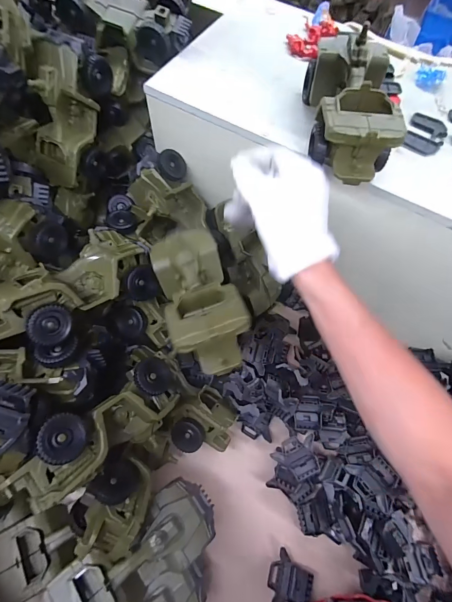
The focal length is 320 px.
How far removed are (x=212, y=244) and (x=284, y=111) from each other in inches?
7.98

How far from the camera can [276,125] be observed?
41.0 centimetres

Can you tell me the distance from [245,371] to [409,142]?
374 millimetres

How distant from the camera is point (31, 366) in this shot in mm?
345

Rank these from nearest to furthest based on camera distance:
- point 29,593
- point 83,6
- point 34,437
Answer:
point 34,437, point 29,593, point 83,6

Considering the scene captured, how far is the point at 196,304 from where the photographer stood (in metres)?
0.346

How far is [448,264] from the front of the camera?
1.501 feet

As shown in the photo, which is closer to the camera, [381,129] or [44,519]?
[381,129]

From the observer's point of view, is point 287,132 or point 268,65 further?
point 268,65

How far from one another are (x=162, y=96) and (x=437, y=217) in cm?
36.9

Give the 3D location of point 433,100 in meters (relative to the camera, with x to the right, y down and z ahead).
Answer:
(0.280, -0.271, 0.435)

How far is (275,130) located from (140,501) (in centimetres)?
45.9

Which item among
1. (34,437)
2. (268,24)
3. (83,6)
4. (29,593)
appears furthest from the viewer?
(268,24)

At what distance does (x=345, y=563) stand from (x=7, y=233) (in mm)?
609

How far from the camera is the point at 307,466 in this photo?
17.52 inches

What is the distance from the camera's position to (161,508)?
1.210ft

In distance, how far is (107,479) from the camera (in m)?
0.346

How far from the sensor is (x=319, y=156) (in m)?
0.346

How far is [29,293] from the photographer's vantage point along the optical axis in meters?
0.323

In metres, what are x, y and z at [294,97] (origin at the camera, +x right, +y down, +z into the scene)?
(0.091, -0.270, 0.428)

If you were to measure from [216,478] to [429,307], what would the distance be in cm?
43.2

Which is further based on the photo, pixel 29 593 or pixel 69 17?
pixel 69 17

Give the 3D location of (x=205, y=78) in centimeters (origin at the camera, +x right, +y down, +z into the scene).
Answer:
(-2.8, -30.3, 43.8)
